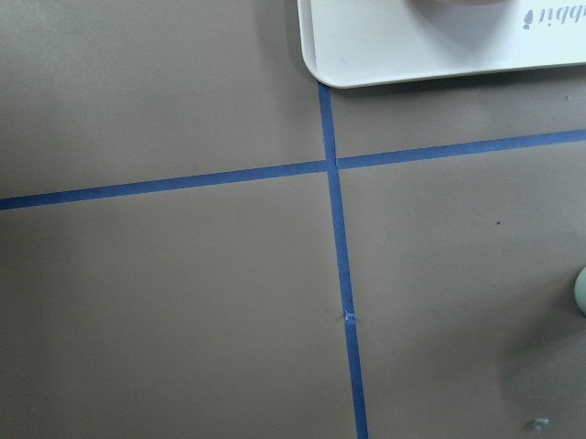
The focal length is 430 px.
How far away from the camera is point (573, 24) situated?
1.172 feet

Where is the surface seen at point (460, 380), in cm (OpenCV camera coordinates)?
(14.5, 13.8, 37.1)

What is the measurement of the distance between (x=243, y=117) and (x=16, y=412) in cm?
33.3

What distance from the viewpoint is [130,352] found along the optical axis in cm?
37.7

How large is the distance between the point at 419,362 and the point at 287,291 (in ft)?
0.430

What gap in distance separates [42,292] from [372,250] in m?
0.293

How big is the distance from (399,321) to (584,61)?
26.7cm

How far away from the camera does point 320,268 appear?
37.1 centimetres

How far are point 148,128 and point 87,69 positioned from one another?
75 mm

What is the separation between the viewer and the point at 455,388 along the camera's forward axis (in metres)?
0.371

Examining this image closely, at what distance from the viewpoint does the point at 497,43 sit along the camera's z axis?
35.9 cm

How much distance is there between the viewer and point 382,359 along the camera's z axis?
0.372 meters

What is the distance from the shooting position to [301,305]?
0.372 m

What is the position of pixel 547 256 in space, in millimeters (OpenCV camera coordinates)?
(218, 30, 366)

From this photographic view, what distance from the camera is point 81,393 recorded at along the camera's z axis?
0.378 m

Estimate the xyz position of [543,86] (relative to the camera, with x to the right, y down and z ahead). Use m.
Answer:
(0.214, -0.116, 0.363)

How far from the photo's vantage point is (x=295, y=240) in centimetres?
37.1

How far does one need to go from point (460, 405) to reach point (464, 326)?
0.228ft
